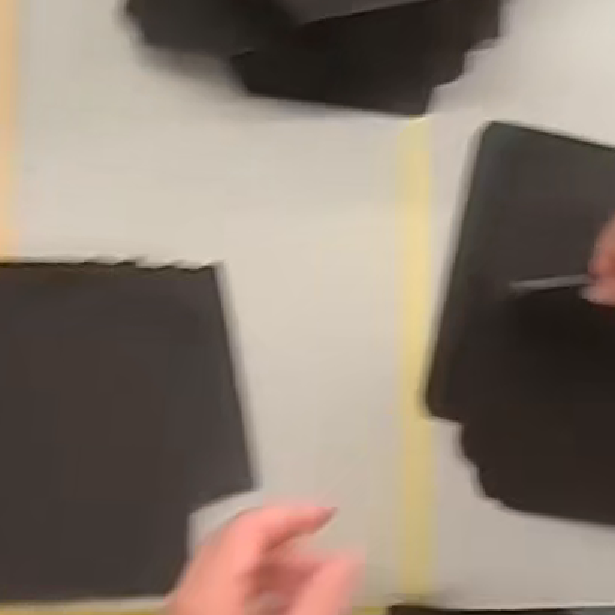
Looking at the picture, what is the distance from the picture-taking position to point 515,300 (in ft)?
1.74

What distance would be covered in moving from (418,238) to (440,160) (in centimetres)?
4.6

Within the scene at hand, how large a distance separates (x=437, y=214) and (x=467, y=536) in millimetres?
174

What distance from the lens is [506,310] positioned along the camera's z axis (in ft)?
1.74

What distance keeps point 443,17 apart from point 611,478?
10.60 inches

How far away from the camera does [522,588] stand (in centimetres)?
52.3

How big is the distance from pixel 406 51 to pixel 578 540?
0.28 m

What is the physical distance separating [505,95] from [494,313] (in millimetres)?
125

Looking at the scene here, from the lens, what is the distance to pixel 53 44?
20.32 inches

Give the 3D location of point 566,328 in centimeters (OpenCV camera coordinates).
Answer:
(14.5, 1.1, 53.1)

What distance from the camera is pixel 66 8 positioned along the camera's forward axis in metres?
0.51

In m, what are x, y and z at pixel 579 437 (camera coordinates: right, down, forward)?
(0.150, 0.071, 0.531)

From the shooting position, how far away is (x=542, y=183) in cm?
52.8

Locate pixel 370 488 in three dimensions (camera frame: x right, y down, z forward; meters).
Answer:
(0.034, 0.095, 0.521)

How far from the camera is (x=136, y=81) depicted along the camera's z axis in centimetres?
51.9

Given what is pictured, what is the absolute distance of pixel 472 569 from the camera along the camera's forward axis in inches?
20.52

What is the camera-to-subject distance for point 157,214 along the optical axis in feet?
1.73

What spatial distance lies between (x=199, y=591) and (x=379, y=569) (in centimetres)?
13.1
